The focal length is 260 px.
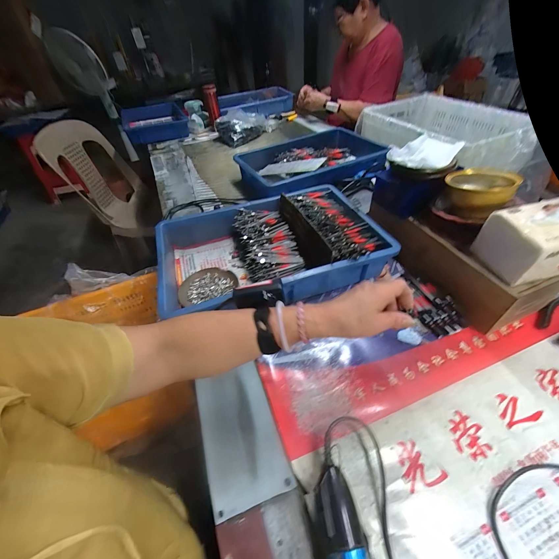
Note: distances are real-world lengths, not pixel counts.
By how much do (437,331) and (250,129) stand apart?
1131 mm

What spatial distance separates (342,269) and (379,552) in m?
0.356

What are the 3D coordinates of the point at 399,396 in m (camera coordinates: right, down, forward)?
(0.170, 0.166, 0.373)

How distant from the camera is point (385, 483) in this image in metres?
0.304

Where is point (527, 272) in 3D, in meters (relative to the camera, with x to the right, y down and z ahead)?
(0.334, -0.010, 0.352)

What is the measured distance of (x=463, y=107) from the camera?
40.64 inches

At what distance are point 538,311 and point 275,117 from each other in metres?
1.371

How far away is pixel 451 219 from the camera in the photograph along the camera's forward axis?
43.8cm

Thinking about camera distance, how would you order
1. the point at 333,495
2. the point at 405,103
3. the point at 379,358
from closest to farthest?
the point at 333,495
the point at 379,358
the point at 405,103

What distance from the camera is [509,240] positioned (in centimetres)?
36.6

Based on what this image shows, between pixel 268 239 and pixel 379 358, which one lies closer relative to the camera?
pixel 379 358

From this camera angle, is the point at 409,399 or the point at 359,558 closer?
the point at 359,558

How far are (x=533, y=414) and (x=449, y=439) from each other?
0.124m

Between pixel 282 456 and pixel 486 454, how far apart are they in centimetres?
25.0

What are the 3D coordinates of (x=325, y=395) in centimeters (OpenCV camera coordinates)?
(6.6, 16.8, 37.8)

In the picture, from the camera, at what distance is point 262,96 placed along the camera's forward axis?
1.467 metres

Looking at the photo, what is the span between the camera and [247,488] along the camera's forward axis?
11.93 inches

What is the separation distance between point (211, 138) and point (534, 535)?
1473 mm

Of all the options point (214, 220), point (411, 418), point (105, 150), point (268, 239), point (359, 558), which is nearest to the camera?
point (359, 558)

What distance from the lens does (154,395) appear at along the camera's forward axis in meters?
0.641

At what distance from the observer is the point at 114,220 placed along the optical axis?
125.5 cm

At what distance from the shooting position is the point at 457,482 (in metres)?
0.305

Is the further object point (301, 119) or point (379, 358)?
point (301, 119)
